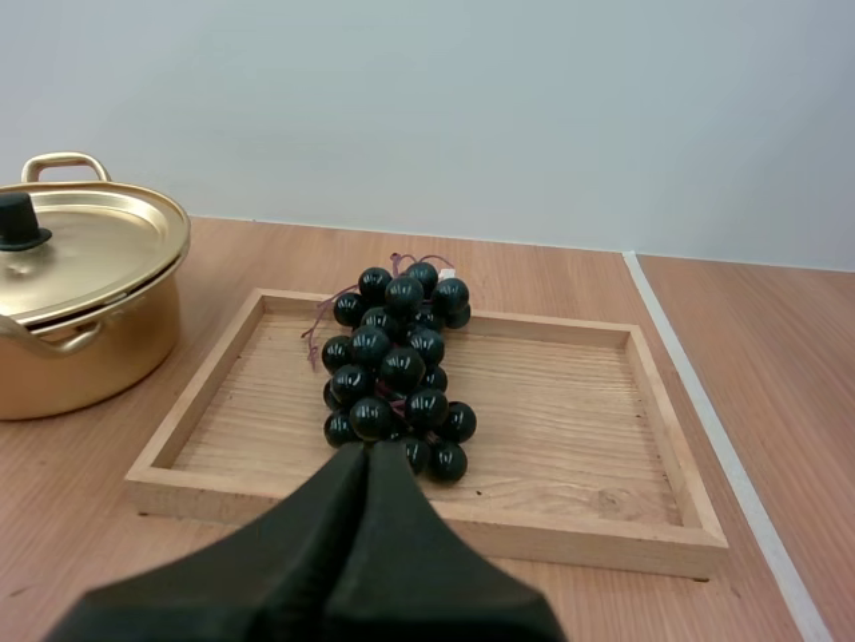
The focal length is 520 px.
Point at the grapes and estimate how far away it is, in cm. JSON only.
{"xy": [394, 369], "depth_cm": 24.9}
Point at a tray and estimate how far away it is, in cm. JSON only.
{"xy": [535, 532], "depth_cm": 22.1}
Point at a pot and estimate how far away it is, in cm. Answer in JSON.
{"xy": [82, 293], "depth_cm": 25.5}
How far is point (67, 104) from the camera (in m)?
0.437
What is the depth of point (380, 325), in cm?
27.7
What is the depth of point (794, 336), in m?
0.382
